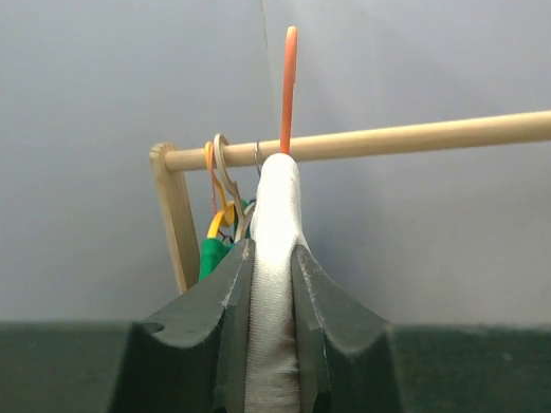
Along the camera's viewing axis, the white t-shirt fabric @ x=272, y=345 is 114 mm out.
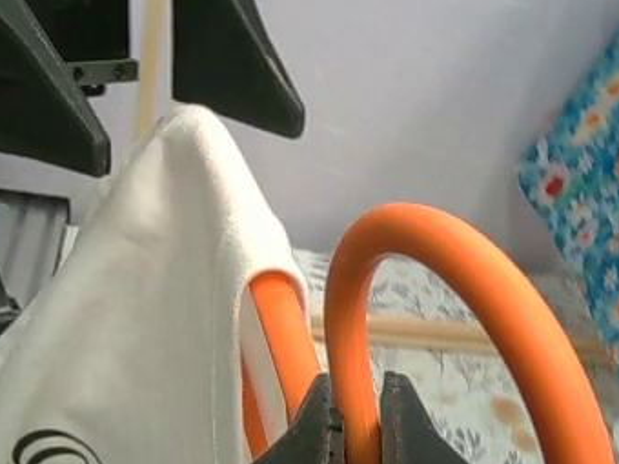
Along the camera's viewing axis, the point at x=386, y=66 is 800 mm out.
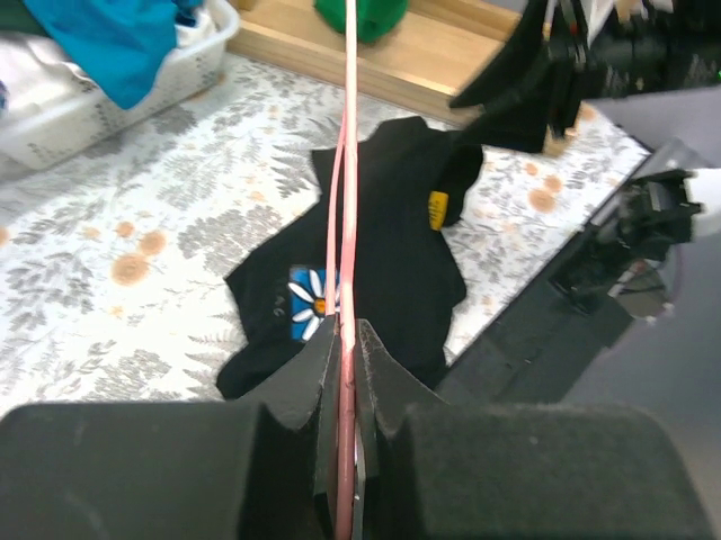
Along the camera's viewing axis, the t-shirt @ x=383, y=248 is 475 mm out.
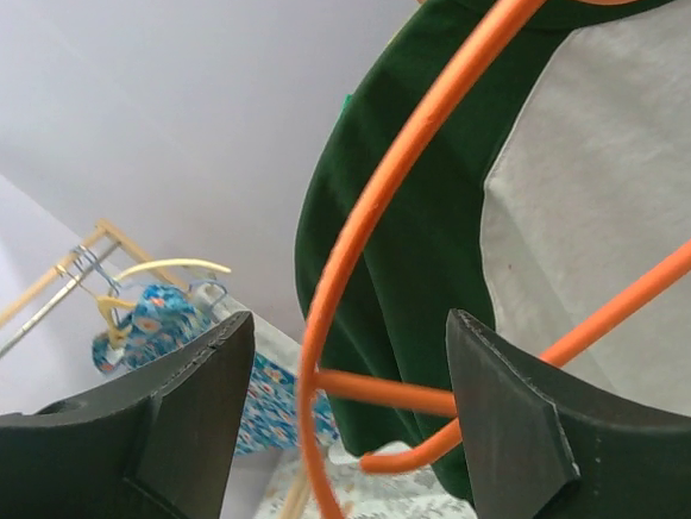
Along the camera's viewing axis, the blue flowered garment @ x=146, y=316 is 640 mm out.
